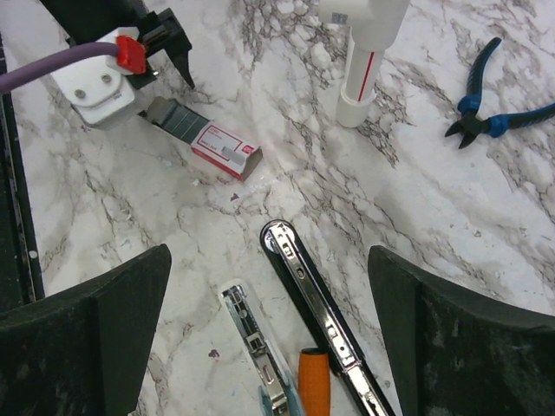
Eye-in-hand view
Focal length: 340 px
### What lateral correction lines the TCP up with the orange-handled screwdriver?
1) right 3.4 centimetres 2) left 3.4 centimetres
1

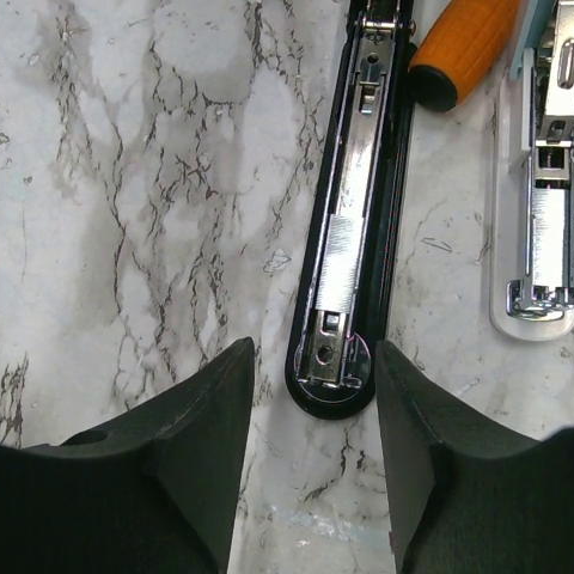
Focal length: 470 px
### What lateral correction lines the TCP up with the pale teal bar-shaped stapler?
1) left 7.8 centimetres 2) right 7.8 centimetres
2

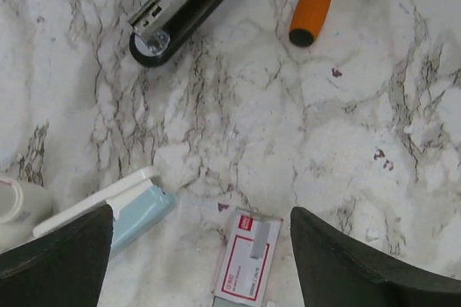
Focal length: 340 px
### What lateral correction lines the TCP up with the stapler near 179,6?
left 1.8 centimetres

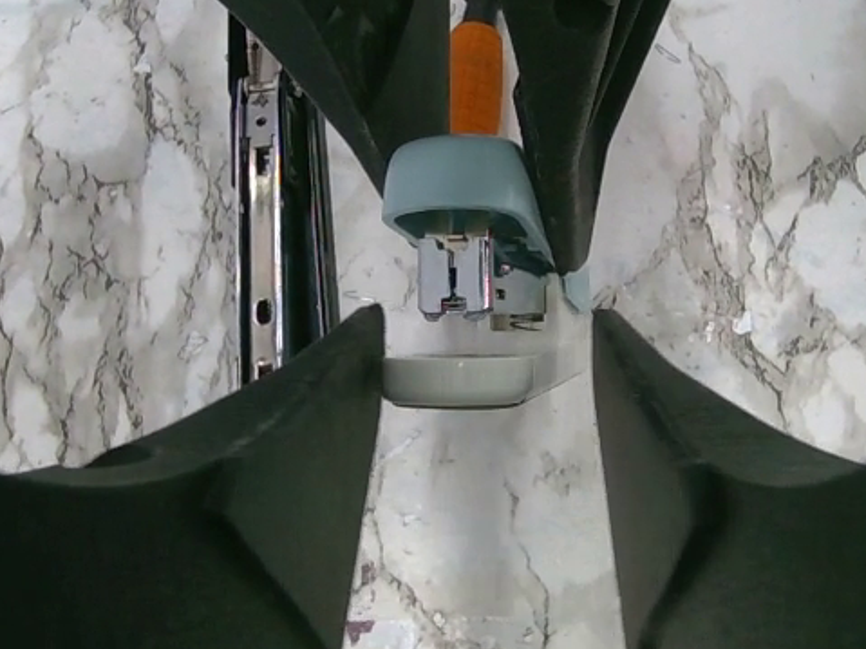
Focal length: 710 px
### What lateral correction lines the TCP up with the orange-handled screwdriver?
left 1.0 centimetres

